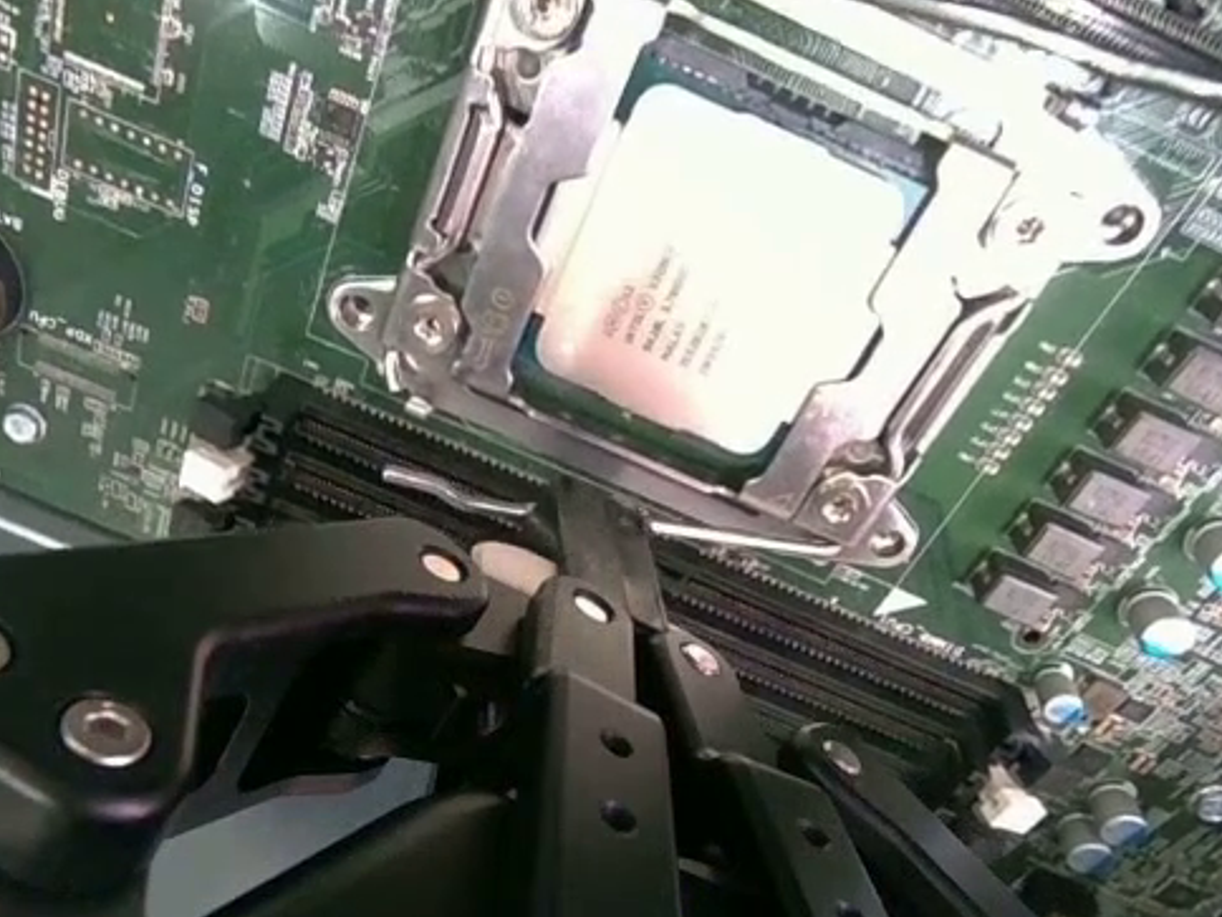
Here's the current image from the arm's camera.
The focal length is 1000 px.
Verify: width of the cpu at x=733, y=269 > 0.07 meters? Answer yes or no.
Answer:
no
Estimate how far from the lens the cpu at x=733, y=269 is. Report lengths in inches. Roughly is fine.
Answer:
5
